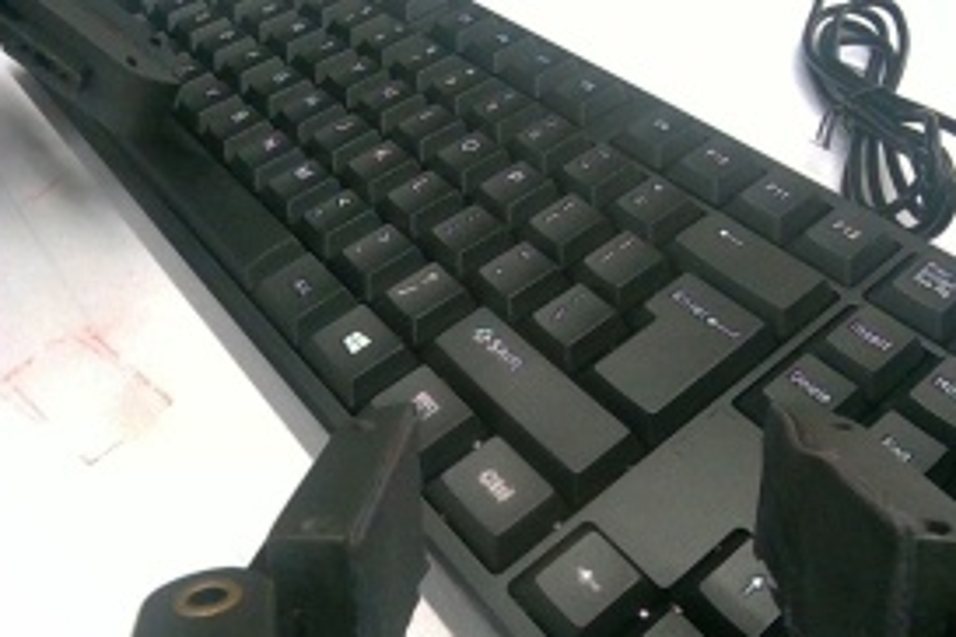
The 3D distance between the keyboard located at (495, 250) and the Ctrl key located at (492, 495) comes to 6.6 cm.
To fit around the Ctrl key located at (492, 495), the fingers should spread 1.8 cm.
